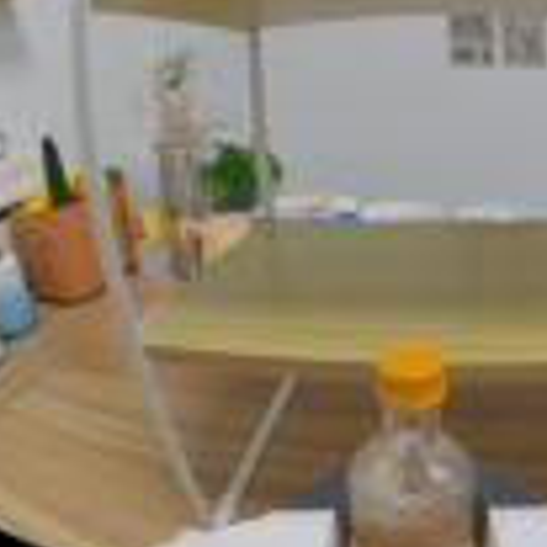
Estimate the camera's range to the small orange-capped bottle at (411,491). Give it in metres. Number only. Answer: 0.10
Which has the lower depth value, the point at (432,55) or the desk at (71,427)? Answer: desk at (71,427)
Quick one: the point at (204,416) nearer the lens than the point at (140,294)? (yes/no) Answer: yes
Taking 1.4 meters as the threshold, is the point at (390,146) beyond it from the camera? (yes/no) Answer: yes
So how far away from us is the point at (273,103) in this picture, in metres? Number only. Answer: 2.01
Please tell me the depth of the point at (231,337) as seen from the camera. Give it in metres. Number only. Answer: 0.22
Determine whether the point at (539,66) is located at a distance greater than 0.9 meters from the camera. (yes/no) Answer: yes
